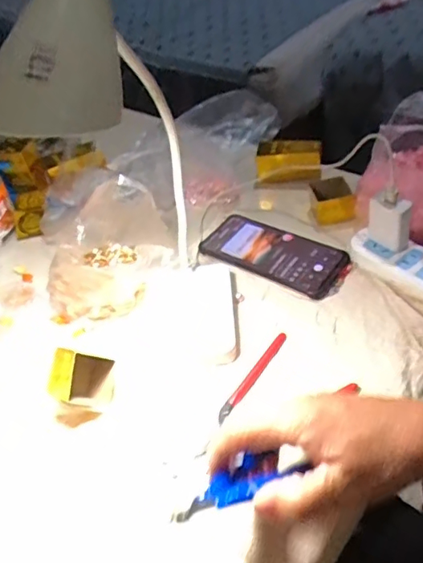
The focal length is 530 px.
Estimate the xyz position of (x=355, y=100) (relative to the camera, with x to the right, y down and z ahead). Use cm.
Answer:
(34.8, -43.9, 125.5)

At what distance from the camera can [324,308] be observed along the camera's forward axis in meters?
0.54

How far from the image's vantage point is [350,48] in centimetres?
119.0

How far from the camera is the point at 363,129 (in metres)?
1.29

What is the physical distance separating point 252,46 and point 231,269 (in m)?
0.88

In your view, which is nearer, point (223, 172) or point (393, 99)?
point (223, 172)

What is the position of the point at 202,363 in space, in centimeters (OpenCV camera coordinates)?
(-0.8, 7.8, 50.8)

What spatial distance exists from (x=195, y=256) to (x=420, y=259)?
0.822ft

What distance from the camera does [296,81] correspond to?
1.29m

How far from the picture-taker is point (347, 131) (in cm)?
132.0

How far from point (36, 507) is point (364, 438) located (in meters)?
0.27

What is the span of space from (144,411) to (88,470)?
0.07 m

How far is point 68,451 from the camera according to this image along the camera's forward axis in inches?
18.32

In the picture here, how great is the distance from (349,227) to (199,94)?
0.72m

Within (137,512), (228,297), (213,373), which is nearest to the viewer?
(137,512)

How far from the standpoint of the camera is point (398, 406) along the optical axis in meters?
0.35

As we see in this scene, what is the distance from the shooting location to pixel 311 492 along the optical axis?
313mm

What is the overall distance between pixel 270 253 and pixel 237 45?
0.84 metres

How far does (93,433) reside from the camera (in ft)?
1.54

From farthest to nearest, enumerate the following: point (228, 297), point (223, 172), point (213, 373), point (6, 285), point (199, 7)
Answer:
1. point (199, 7)
2. point (223, 172)
3. point (6, 285)
4. point (228, 297)
5. point (213, 373)

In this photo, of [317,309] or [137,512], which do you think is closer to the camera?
[137,512]

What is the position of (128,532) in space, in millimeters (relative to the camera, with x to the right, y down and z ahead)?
(-63, 192, 415)

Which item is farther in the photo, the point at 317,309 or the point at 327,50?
the point at 327,50
